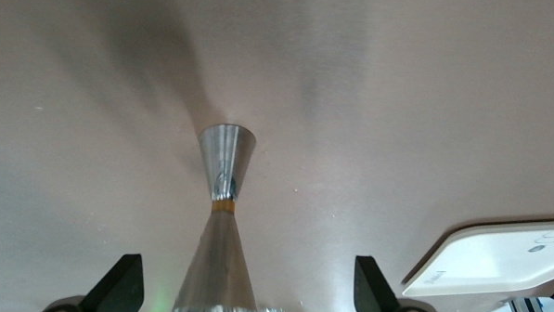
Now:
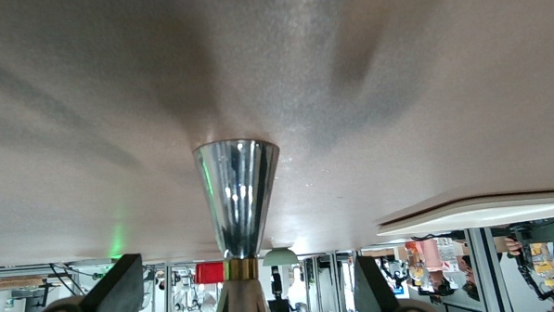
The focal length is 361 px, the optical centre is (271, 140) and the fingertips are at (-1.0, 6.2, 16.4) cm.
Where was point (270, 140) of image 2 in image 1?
[249, 128]
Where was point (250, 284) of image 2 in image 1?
[225, 215]
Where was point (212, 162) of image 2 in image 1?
[209, 138]
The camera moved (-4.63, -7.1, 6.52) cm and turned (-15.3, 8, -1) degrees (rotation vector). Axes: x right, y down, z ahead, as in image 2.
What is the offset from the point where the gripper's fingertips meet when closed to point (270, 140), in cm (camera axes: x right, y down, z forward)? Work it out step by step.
Same point in image 1: (249, 128)
Lens distortion: small
Without the rotation = (249, 128) rotated by (15.3, -8, 1) degrees = (196, 26)
Shift in y = 26 - 140 = -114 px
Pixels from centre = 26 - 140 = -114 px
Depth = (focal length * move down - pixels from centre * move ahead) / shift = (361 * (-7.1) - (-114) * 6.52) / (-114) = (-2563.1 - (-743.28)) / (-114) = -1819.82 / (-114) = 16.0 cm
Right of the camera = (x - centre x) * depth / focal length = (270 - 271) * 16.0 / 361 = 0.0 cm
Down from the camera = (y - centre y) * depth / focal length = (140 - 140) * 16.0 / 361 = 0.0 cm
Offset = (right, down, depth) - fingertips = (0.0, 0.0, 16.0) - (-1.0, 6.2, 16.4) = (1.0, -6.2, -0.4) cm
Would the fingertips close on that exact spot? no
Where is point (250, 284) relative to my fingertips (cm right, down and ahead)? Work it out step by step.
Same point in image 1: (225, 215)
Lens distortion: small
Without the rotation = (225, 215) rotated by (15.3, -8, 1) degrees = (173, 117)
Shift in y = 117 - 284 = -167 px
Pixels from centre = 117 - 140 = -23 px
Depth = (focal length * move down - pixels from centre * move ahead) / shift = (361 * (-7.1) - (-23) * 6.52) / (-167) = (-2563.1 - (-149.96)) / (-167) = -2413.14 / (-167) = 14.4 cm
Right of the camera = (x - centre x) * depth / focal length = (250 - 271) * 14.4 / 361 = -0.8 cm
Down from the camera = (y - centre y) * depth / focal length = (284 - 140) * 14.4 / 361 = 5.7 cm
Offset = (right, down, depth) - fingertips = (-0.8, 5.7, 14.4) - (-1.0, 6.2, 16.4) = (0.2, -0.5, -2.0) cm
Would the fingertips close on that exact spot? yes
